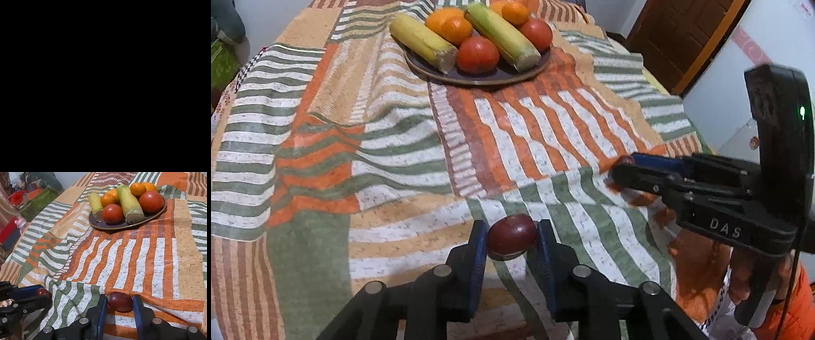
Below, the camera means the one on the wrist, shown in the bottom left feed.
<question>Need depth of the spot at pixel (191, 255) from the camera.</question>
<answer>0.127 m</answer>
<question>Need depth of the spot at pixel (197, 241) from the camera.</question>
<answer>0.152 m</answer>
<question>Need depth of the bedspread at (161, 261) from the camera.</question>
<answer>0.141 m</answer>
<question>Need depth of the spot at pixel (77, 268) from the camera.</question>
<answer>0.193 m</answer>
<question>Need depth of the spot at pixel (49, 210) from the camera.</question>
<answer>0.423 m</answer>
